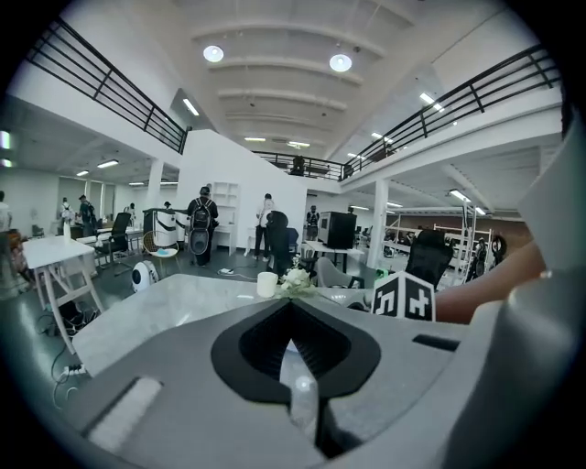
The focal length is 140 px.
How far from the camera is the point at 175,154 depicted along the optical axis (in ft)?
9.689

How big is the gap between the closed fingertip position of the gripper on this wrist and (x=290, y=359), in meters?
0.330

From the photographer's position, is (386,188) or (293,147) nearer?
(386,188)

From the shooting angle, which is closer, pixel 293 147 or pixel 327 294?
pixel 327 294

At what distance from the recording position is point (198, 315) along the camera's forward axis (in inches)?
15.10

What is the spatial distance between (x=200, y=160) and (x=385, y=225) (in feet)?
17.450

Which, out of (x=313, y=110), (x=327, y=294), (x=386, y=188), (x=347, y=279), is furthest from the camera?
(x=313, y=110)

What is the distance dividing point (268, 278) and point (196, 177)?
4.139m

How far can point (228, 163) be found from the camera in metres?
3.438

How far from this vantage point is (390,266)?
3216 mm

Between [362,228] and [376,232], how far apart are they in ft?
13.121

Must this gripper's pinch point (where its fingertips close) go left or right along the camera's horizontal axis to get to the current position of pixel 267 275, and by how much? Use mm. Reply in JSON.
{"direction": "left", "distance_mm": 111}

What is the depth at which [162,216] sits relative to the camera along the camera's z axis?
233.1cm

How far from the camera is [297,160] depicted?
5.350 meters

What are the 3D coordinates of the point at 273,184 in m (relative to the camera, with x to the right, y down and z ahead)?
(-0.472, -1.295, 3.714)

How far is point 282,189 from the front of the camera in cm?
376.7

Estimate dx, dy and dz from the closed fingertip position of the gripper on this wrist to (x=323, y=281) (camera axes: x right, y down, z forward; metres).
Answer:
(0.227, 0.305, 0.819)

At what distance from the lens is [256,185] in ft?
11.945

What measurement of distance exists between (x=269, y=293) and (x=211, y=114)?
679.8 cm

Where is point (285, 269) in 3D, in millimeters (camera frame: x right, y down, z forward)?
(-55, 420, 1463)

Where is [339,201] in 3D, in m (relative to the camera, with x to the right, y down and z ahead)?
(2.269, -1.354, 6.139)

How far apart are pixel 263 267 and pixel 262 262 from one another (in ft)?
0.879

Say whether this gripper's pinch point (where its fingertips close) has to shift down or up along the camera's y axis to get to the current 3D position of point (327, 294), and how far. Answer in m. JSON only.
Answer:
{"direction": "down", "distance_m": 0.260}

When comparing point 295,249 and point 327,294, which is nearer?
point 327,294

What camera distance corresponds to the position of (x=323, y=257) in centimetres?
111.4

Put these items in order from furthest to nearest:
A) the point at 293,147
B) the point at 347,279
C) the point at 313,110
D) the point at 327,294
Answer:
the point at 293,147, the point at 313,110, the point at 347,279, the point at 327,294

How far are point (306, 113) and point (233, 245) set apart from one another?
614.2 centimetres
